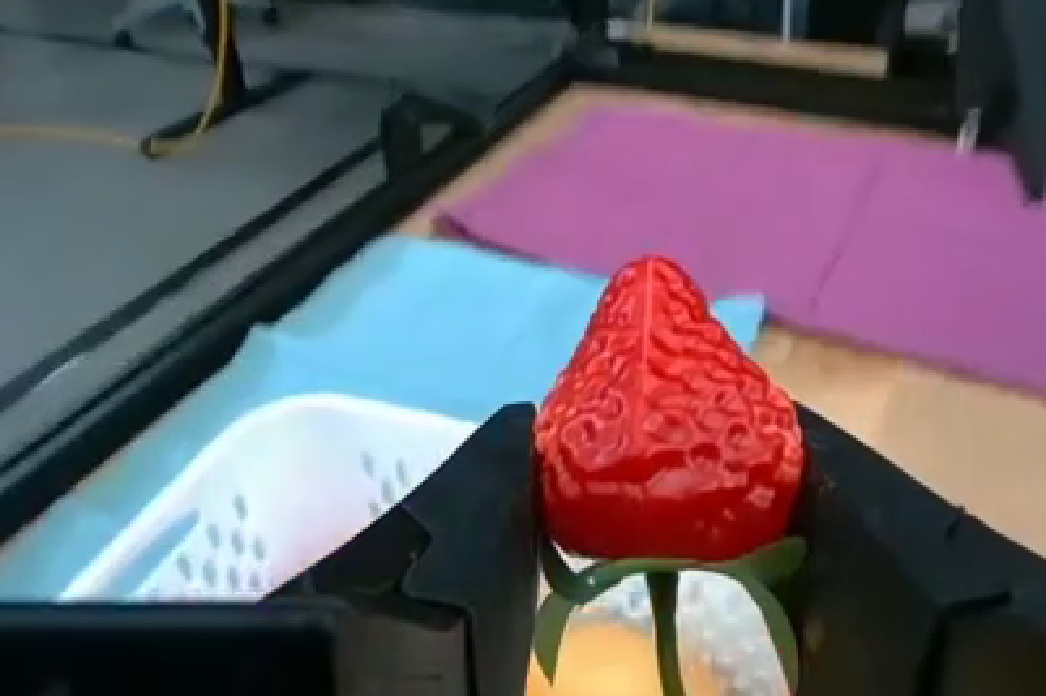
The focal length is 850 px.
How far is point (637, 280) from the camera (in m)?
0.104
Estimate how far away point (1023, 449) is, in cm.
34.7
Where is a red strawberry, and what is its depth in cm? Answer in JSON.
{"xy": [669, 449], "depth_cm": 8.4}
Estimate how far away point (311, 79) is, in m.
3.219
